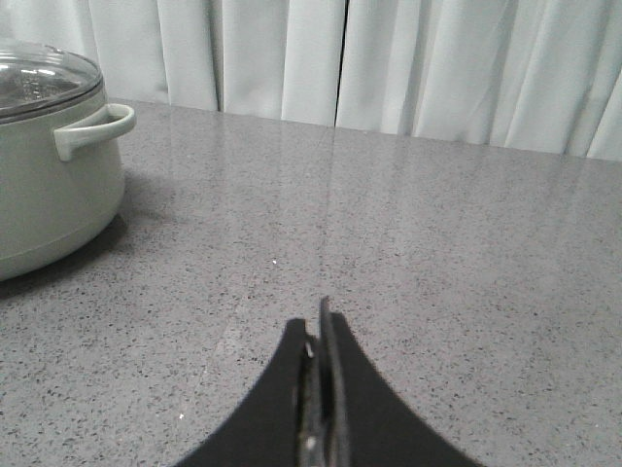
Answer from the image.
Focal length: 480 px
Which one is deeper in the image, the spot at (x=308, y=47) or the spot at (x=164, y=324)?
The spot at (x=308, y=47)
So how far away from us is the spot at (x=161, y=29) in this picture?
About 75.8 centimetres
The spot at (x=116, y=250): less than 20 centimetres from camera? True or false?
False
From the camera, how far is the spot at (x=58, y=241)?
About 37.7 centimetres
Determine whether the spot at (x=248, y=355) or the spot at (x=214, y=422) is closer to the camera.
The spot at (x=214, y=422)
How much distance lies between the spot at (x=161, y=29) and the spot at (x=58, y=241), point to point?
About 49.7 centimetres
